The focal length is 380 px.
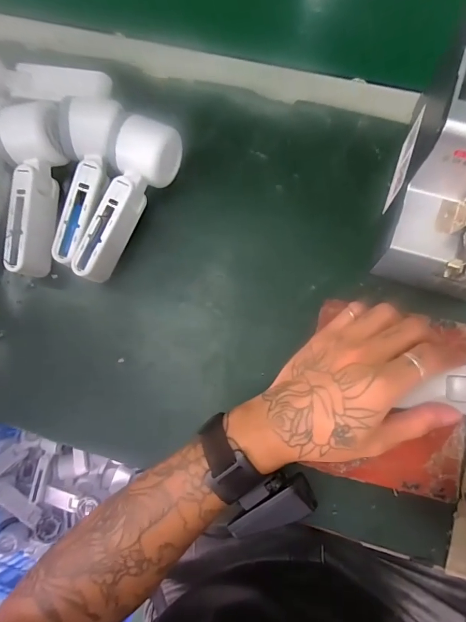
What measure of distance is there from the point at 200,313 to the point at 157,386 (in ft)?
0.281

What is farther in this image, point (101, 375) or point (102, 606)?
point (101, 375)

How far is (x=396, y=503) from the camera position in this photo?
0.328m

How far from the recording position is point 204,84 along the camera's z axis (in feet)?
1.360

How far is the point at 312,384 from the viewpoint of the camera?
0.895ft

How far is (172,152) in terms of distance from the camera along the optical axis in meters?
0.384

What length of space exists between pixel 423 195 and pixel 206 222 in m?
0.207

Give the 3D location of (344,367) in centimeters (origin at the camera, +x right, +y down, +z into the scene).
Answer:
(8.0, 4.0, 26.6)

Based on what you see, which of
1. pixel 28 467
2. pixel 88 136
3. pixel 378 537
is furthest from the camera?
pixel 28 467

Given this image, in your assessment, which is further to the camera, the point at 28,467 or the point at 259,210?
the point at 28,467

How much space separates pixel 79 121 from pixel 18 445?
0.739m

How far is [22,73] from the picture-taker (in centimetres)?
40.7

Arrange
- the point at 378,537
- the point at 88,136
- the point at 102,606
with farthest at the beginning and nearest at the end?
the point at 88,136 → the point at 378,537 → the point at 102,606

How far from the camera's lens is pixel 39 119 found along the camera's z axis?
1.227 feet

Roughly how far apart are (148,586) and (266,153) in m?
0.404

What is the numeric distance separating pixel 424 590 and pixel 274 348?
356 millimetres

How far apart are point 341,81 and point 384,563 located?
0.554 m

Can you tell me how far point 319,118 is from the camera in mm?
386

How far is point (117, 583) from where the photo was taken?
0.905 feet

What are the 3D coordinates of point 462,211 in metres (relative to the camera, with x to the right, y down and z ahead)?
(0.171, -0.074, 0.279)

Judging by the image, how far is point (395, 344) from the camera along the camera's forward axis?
0.880 ft

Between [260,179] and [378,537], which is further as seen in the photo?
[260,179]

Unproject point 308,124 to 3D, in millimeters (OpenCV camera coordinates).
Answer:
(77, -189, 389)
